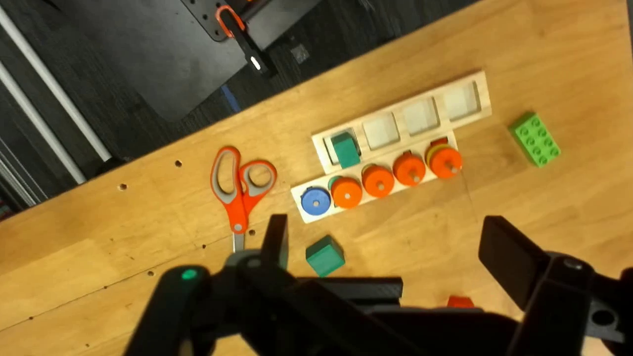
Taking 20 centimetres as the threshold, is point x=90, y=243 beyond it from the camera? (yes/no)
Yes.
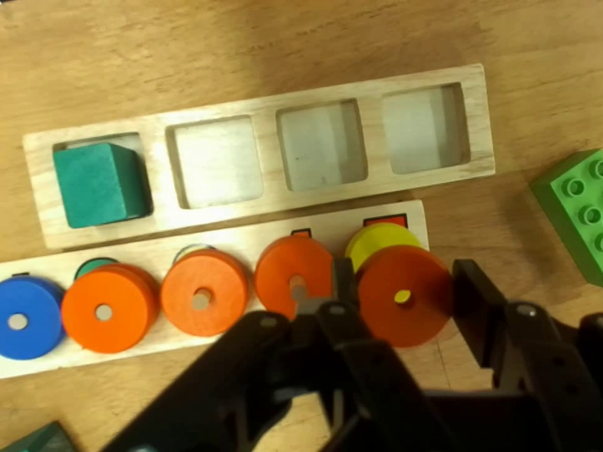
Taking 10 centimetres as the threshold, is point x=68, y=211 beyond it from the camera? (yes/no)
Yes.
